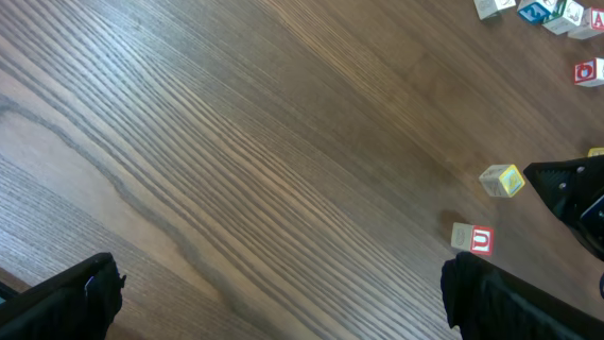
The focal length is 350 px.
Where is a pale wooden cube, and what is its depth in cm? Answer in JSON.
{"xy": [593, 72], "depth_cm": 46.2}
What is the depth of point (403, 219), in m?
0.395
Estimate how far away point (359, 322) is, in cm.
37.0
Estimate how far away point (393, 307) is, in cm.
38.2
